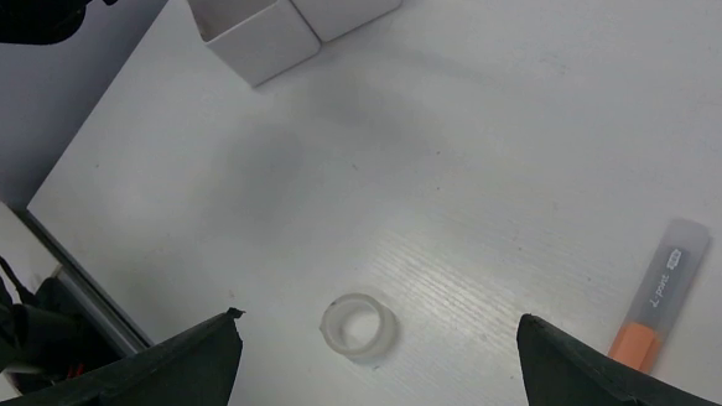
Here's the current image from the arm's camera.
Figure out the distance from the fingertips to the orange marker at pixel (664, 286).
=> 21.7 centimeters
